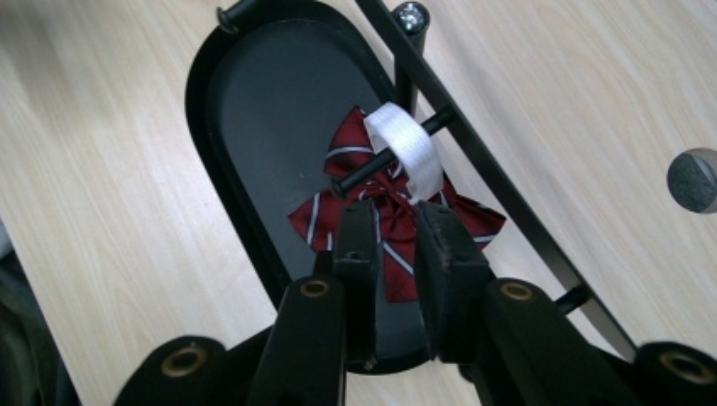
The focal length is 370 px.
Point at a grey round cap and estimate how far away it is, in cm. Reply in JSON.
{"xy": [694, 180], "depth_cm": 27.2}
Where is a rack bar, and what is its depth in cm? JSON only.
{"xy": [498, 178], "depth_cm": 10.8}
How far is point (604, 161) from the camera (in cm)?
27.9
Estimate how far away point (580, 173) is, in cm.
28.0
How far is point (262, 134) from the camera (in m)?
0.304
